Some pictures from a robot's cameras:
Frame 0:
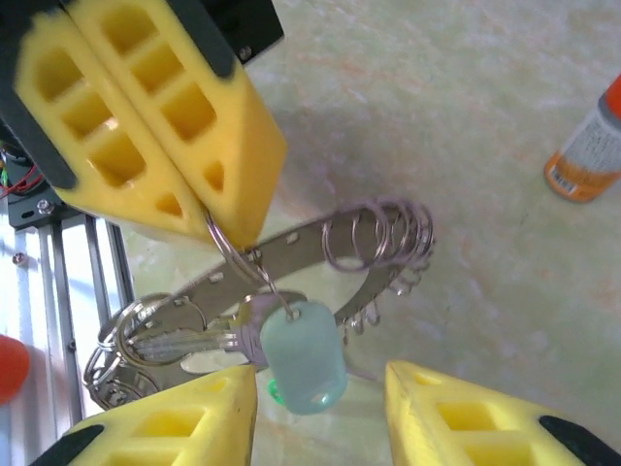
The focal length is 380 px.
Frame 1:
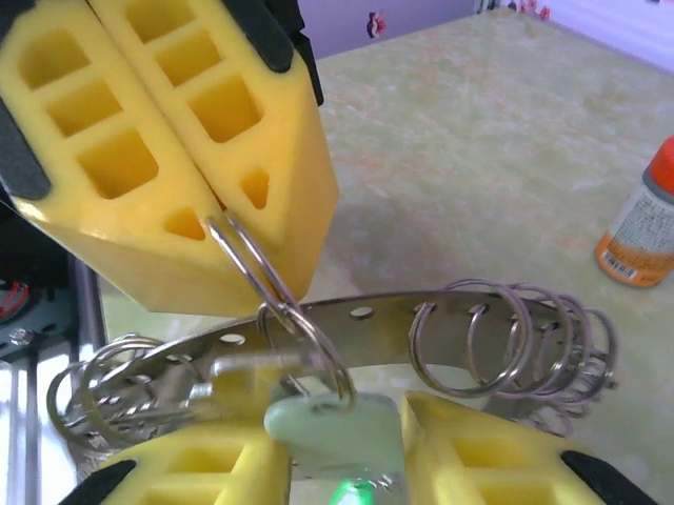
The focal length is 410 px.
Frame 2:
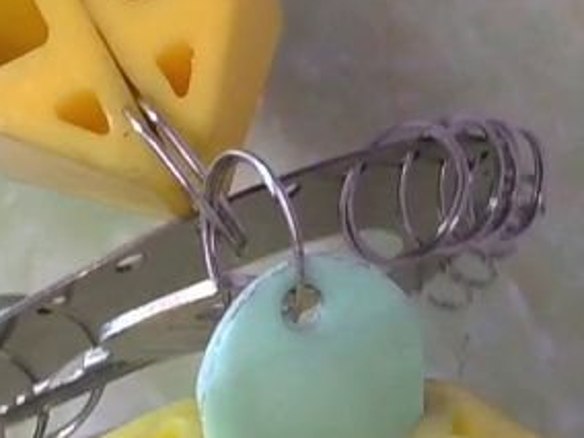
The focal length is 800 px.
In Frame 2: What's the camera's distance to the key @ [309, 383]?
approximately 74 mm
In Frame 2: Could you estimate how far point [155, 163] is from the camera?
approximately 95 mm
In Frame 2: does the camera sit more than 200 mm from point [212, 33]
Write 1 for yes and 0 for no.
0
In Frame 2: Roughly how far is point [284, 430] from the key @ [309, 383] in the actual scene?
approximately 5 mm
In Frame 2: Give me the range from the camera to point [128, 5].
approximately 94 mm
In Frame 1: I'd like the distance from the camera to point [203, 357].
approximately 95 mm
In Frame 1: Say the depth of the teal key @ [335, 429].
approximately 79 mm
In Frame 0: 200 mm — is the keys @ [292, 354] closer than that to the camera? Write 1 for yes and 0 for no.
1
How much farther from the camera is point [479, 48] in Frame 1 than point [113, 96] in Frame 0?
520 mm
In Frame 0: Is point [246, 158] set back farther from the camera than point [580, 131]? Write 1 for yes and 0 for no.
0
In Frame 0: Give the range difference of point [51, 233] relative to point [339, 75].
approximately -88 mm
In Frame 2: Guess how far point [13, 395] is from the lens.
approximately 126 mm
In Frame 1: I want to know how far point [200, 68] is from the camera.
approximately 72 mm
